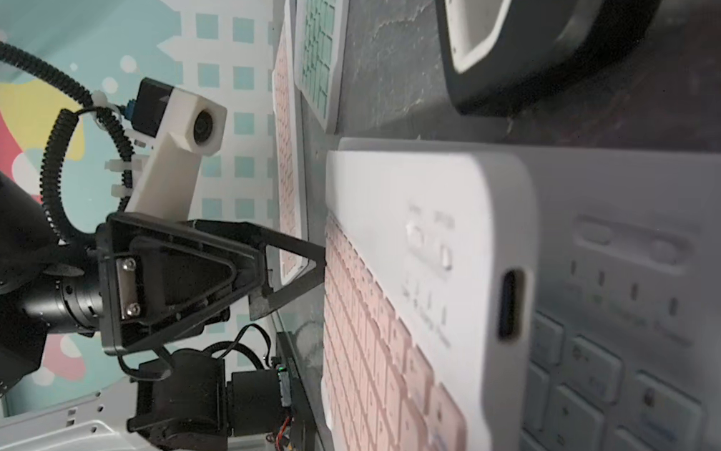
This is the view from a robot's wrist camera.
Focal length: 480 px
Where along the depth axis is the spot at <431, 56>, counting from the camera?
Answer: 19 centimeters
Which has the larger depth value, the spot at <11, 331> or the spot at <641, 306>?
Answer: the spot at <11, 331>
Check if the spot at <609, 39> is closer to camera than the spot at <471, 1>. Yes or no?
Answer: yes
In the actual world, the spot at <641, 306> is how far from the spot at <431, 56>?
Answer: 13 centimeters
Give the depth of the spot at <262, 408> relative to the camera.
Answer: 46 centimeters
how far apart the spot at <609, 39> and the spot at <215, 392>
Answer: 45 centimeters
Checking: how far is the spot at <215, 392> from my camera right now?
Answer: 46 centimeters
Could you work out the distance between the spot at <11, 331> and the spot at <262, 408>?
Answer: 23 centimeters
